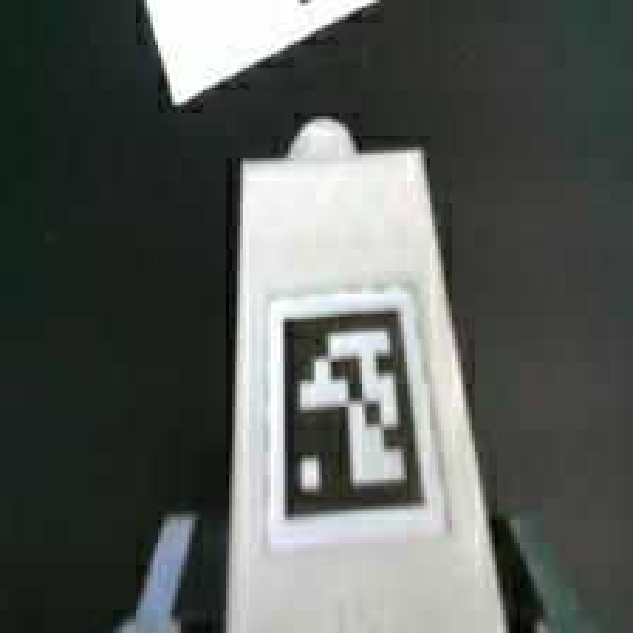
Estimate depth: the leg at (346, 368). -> 2.5 inches
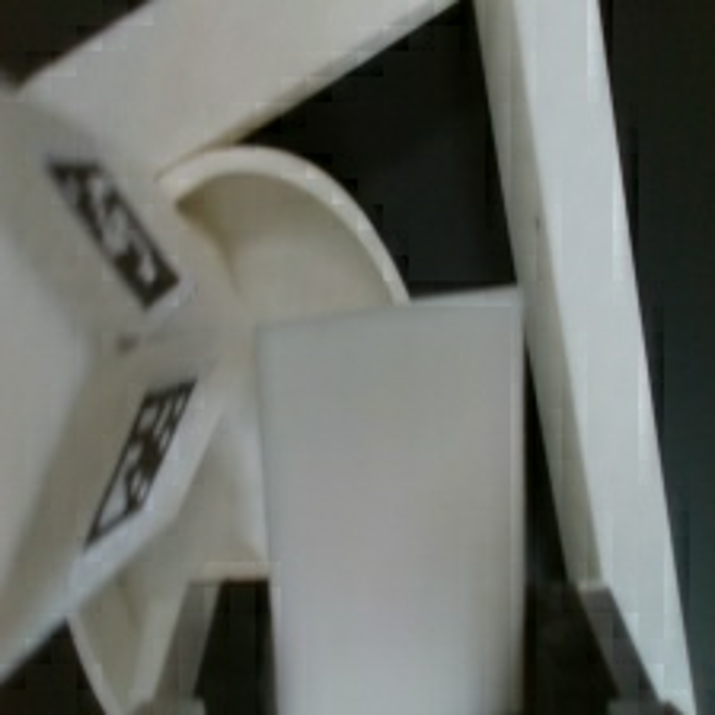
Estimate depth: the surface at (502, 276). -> 6.3 inches
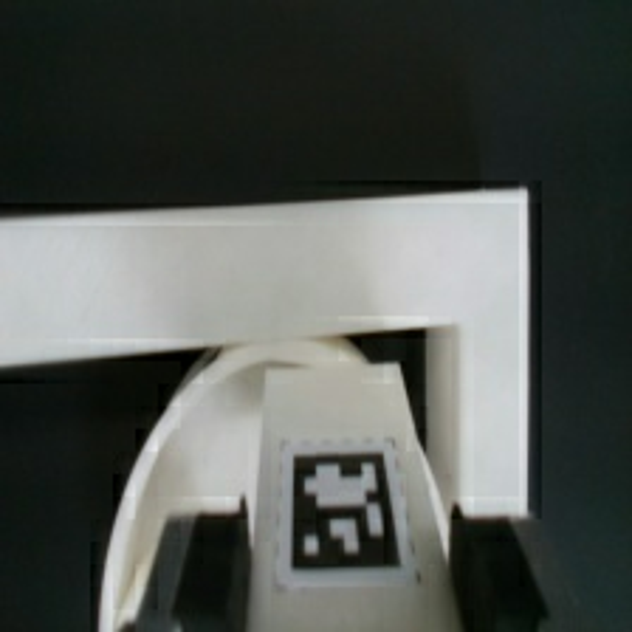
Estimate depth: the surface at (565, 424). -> 6.6 inches
